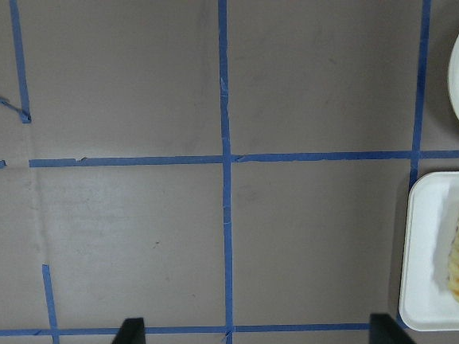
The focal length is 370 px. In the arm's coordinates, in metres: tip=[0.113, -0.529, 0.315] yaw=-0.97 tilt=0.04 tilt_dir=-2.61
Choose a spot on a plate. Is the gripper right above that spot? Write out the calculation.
Plate: pixel (428, 306)
Spot straight below the gripper: (238, 198)
Gap right in the picture ≈ 0.258 m
Gap up in the picture ≈ -0.159 m
Picture right, in the arm's axes = (cos(yaw), sin(yaw)) = (cos(-0.97), sin(-0.97)) = (0.565, -0.825)
Picture up, in the arm's axes = (-sin(yaw), cos(yaw)) = (0.825, 0.565)
Move = gap right * picture right + gap up * picture up = 0.258 * (0.565, -0.825) + (-0.159) * (0.825, 0.565) = (0.015, -0.303) m
New position = tip + move = (0.113, -0.529) + (0.015, -0.303) = (0.128, -0.832) m
Length of the move = sqrt(0.015^2 + (-0.303)^2) = 0.303 m
Lined up (within 0.02 m)? 0.303 >= 0.02, so no
